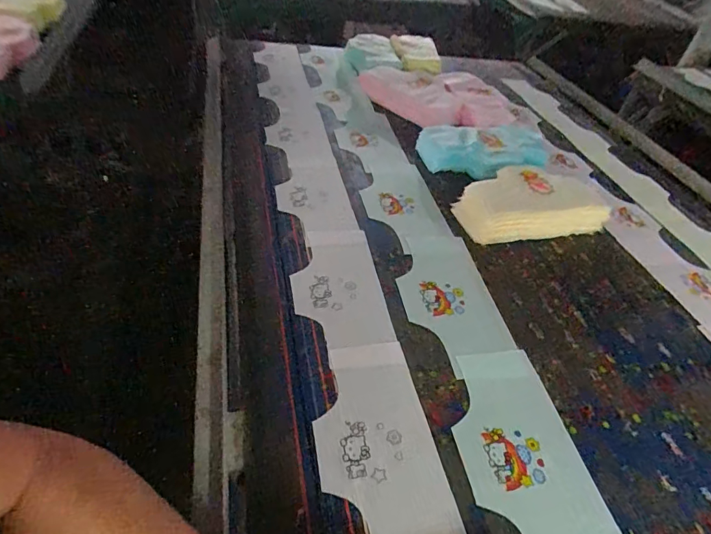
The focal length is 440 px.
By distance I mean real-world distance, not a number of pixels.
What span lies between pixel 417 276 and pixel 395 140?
0.47 meters

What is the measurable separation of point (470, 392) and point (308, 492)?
26.7 centimetres

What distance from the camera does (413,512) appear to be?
51.5cm

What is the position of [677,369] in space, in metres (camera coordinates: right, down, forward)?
(0.533, 0.169, 0.732)

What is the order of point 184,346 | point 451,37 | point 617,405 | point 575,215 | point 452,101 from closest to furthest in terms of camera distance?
1. point 617,405
2. point 575,215
3. point 184,346
4. point 452,101
5. point 451,37

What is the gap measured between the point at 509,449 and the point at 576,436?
109 mm

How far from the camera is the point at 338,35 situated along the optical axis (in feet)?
6.77

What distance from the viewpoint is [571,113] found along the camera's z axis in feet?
4.86

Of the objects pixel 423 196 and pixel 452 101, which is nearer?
pixel 423 196

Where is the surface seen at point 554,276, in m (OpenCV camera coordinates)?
(0.379, 0.018, 0.844)

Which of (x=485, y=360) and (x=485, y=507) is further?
(x=485, y=360)

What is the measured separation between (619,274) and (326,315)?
23.36 inches

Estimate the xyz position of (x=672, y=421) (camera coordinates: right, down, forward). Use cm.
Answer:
(47.1, 22.9, 65.8)

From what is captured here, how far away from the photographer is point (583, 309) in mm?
794

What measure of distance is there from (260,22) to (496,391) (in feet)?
6.61

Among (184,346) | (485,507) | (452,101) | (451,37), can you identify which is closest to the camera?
(485,507)

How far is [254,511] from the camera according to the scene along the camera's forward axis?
1.667 ft

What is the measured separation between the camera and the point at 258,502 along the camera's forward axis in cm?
51.5

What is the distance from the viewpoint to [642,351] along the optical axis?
2.454 ft

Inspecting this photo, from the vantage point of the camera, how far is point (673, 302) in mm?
844

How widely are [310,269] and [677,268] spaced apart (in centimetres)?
76.1

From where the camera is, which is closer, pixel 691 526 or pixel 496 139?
pixel 691 526

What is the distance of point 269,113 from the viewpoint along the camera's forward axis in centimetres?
115.4
